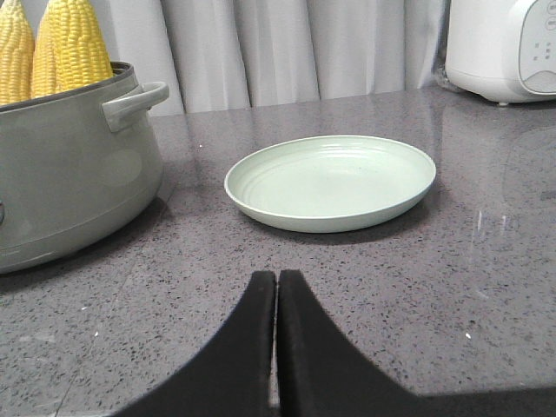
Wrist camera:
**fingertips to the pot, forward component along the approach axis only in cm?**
21.9

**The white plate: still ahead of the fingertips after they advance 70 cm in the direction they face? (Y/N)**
N

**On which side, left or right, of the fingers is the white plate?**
right

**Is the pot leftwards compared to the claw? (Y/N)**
Y

